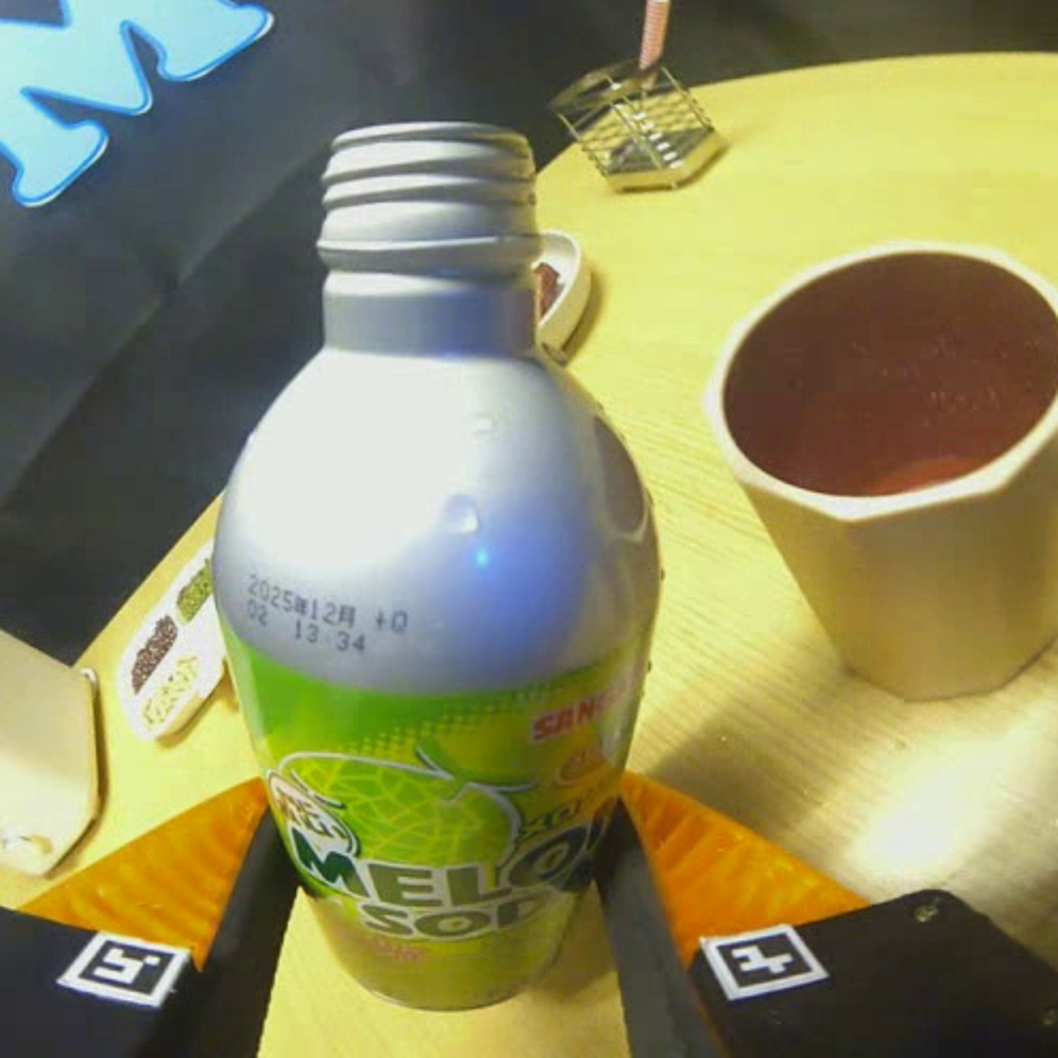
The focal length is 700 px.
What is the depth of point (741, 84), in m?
0.53
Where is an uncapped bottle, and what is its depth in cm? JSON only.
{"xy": [438, 562], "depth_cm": 7.3}
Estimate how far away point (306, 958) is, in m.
0.21
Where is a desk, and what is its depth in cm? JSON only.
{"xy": [982, 822], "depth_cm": 12.1}
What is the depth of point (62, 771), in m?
0.37
